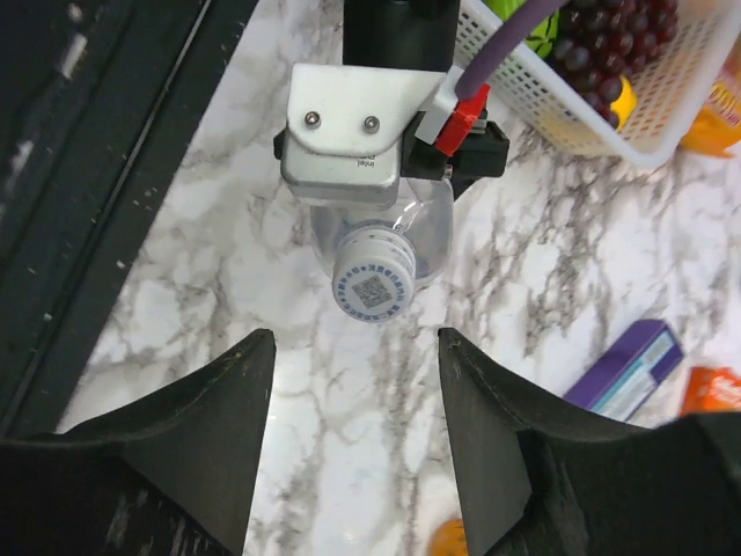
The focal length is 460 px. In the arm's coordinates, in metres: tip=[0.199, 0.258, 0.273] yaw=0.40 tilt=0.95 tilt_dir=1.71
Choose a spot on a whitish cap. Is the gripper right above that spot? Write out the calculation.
Whitish cap: at (372, 284)
Going straight down, the gripper lands at: (260, 313)
Error right in the image ≈ 0.009 m
Error up in the image ≈ 0.018 m
Image right, in the arm's axes = (cos(yaw), sin(yaw)) = (cos(0.40), sin(0.40)) = (0.921, 0.389)
Image up, in the arm's axes = (-sin(yaw), cos(yaw)) = (-0.389, 0.921)
Move = error right × image right + error up × image up = 0.009 × (0.921, 0.389) + 0.018 × (-0.389, 0.921) = (0.001, 0.020) m
Goal = tip + move = (0.199, 0.258) + (0.001, 0.020) = (0.200, 0.278) m
Distance to move = √(0.001² + 0.020²) = 0.02002 m
Lined up (within 0.02 m)? 0.02002 ≥ 0.02, so no
